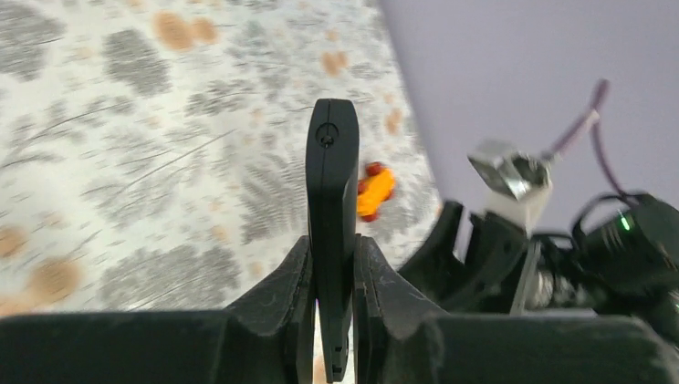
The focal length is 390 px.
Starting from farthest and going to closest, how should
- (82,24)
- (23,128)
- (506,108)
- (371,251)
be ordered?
1. (506,108)
2. (82,24)
3. (23,128)
4. (371,251)

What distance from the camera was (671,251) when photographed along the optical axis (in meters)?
0.253

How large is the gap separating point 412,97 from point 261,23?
0.422 m

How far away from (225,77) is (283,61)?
0.107 metres

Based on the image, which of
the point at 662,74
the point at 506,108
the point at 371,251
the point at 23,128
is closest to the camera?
the point at 371,251

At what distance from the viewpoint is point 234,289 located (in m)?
0.390

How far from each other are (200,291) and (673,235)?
1.232ft

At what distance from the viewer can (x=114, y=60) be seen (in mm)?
336

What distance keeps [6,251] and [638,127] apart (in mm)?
836

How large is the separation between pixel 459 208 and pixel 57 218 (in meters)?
0.315

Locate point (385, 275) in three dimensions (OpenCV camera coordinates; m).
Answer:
(0.012, 0.021, 0.100)

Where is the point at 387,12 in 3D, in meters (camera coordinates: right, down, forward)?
(0.098, -0.368, 0.803)

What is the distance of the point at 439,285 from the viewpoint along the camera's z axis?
32.1 cm

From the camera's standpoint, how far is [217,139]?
408 mm

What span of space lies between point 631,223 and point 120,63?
0.421 m

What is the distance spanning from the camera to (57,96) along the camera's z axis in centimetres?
29.7

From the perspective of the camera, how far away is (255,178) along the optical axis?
44.1 cm

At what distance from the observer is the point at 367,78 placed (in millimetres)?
686

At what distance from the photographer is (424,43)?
78.5cm

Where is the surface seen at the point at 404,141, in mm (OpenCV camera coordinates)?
(127, -97, 761)

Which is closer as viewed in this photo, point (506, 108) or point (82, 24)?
point (82, 24)

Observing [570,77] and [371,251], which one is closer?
[371,251]

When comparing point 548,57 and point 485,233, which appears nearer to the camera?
point 485,233
